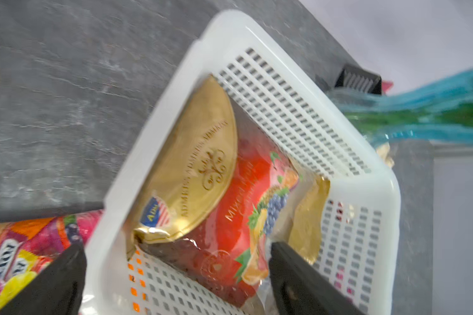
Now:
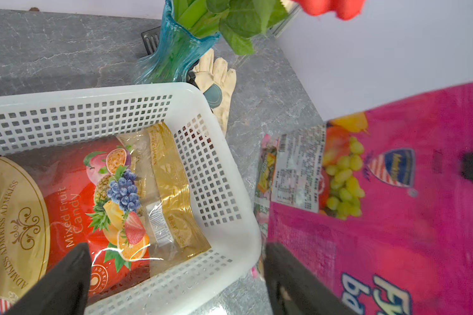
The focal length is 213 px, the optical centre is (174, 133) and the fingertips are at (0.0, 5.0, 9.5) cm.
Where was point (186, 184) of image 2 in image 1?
[313, 255]
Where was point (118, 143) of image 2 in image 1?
[290, 163]
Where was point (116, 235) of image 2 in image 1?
[254, 246]
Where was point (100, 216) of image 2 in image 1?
[255, 215]
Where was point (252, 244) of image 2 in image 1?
out of view
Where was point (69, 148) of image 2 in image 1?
[260, 131]
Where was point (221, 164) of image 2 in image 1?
[375, 267]
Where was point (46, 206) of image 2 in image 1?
[235, 166]
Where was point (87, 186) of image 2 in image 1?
[264, 180]
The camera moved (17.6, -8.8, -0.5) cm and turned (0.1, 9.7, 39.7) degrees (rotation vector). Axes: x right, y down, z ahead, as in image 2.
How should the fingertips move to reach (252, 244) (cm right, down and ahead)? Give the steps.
Same point in image 1: out of view, so can't triangulate
Depth ≈ 28.3 cm
Right of the camera ≈ 10.3 cm
Down from the camera ≈ 13.9 cm
From the fingertips = (right, down, depth) − fingertips = (10.3, 13.9, 28.3) − (0.0, 5.0, 9.5) = (10.3, 8.9, 18.8) cm
If I closed now, would that point be between the fingertips? no
